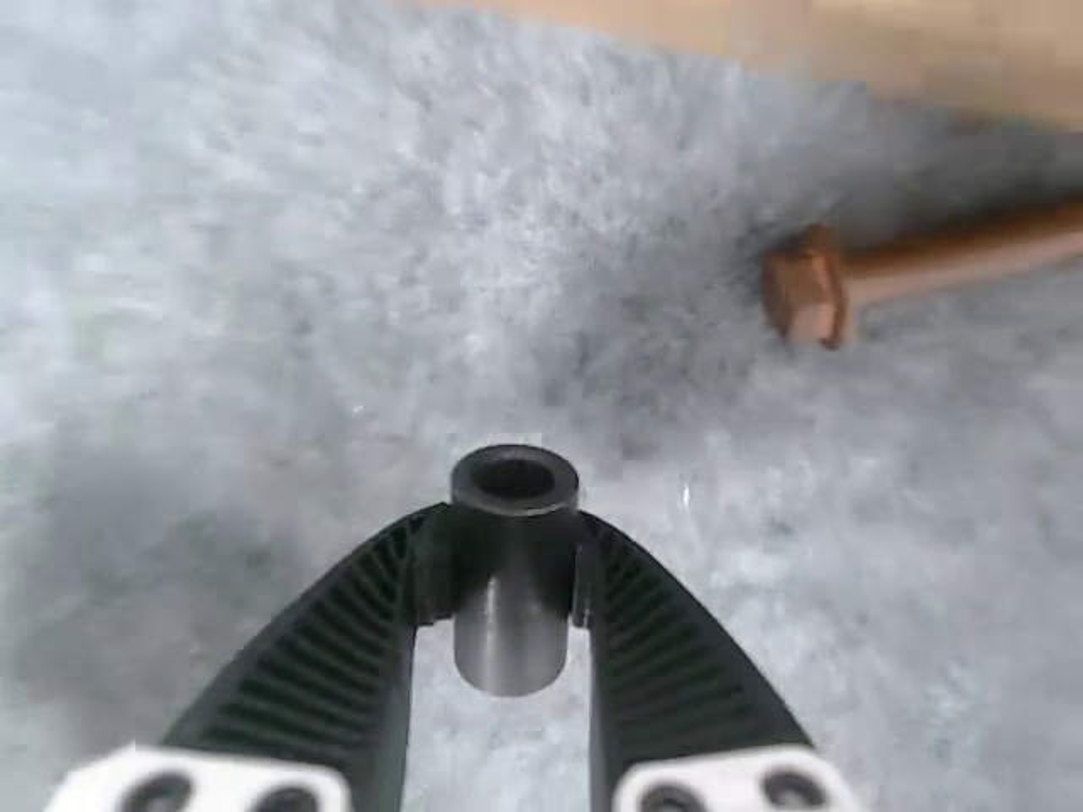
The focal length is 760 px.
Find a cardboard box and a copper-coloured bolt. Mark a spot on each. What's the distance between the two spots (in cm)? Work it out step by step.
Cardboard box: pixel (880, 41), depth ≈ 11.5 cm
Copper-coloured bolt: pixel (914, 269), depth ≈ 11.8 cm
Difference across the image ≈ 3.4 cm
Depth difference = 11.8 - 11.5 = 0.3 cm
Straight-line distance = sqrt(difference across the image^2 + depth difference^2) = sqrt(3.4^2 + 0.3^2) = 3.4 cm
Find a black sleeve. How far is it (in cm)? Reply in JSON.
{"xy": [511, 640], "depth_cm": 11.4}
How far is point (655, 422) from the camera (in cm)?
14.5
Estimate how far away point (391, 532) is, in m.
0.119
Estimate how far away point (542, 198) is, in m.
0.128
